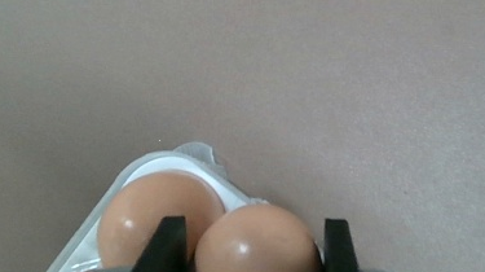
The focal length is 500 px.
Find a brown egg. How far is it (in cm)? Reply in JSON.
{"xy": [173, 192], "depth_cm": 17.4}
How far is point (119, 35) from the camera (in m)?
0.246
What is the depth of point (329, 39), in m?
0.239
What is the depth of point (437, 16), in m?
0.237
